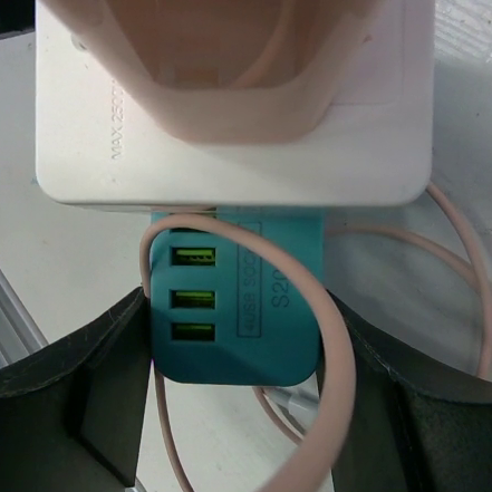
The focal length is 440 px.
(1) From where this photo was taken, how far away is the white square adapter? (in inches)
Solution: roughly 3.6 in
(2) How far does the teal socket strip sit from the gripper fingertips? (in inches)
Solution: roughly 1.2 in
(3) What left-right shift would put the TCP in line with the white square adapter? (in inches)
Solution: 1.1 in left
